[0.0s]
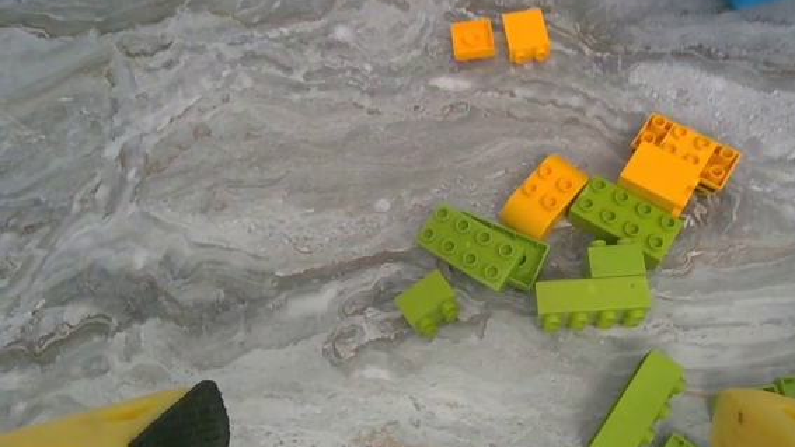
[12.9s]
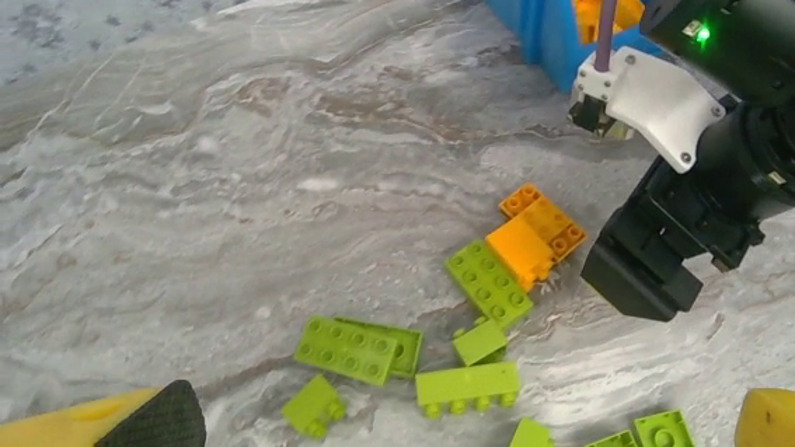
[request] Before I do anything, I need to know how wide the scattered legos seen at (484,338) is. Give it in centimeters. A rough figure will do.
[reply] 2 cm
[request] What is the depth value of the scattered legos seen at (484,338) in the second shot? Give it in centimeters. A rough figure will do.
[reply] 36 cm
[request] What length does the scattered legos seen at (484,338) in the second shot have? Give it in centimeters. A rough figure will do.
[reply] 3 cm
